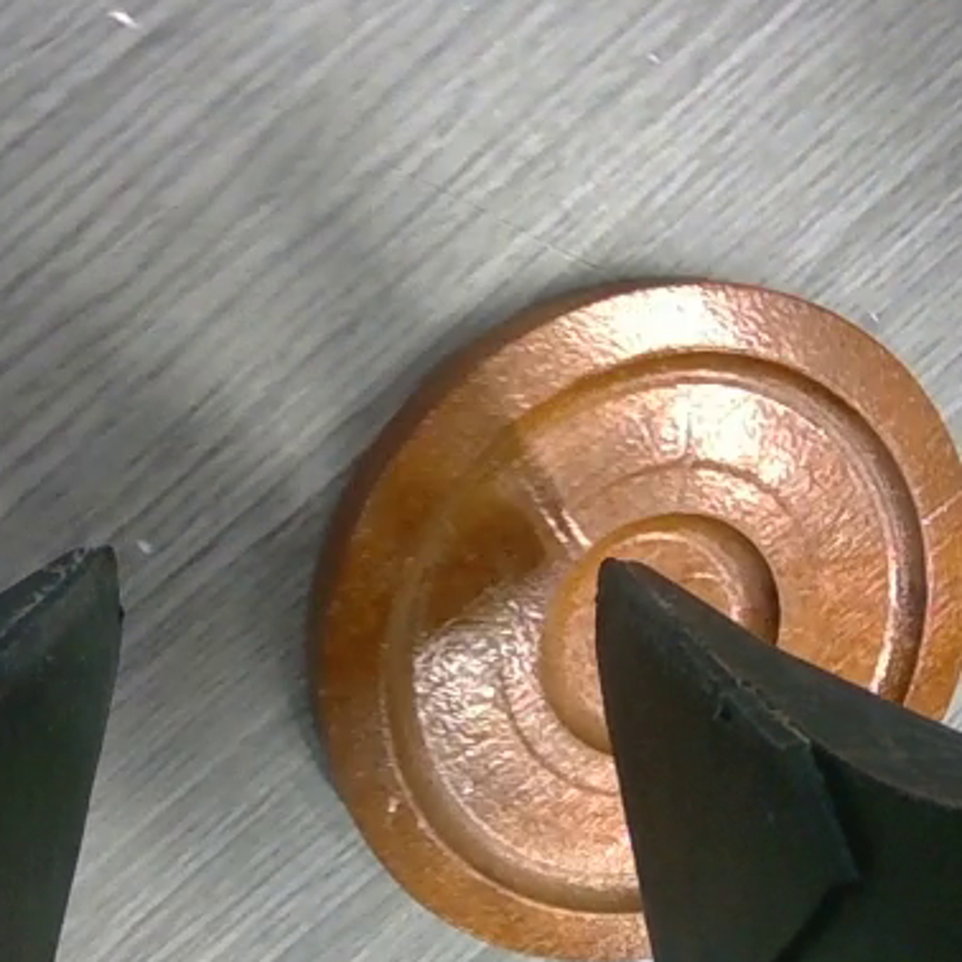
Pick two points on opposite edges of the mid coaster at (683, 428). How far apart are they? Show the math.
True span: about 10.7 cm
Opposite edges: (354, 819), (903, 365)
Apparent span = sqrt((903 - 354)^2 + (819 - 365)^2) = 712 px
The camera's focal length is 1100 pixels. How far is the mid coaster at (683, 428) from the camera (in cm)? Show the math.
Depth = focal length * true span / apparent span = 1100 * 10.7 / 712 = 16.5 cm
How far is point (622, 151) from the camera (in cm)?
15.8
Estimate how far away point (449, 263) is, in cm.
15.5
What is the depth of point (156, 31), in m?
0.14
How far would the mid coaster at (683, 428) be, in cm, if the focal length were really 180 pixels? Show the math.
Depth = focal length * true span / apparent span = 180 * 10.7 / 712 = 2.7 cm
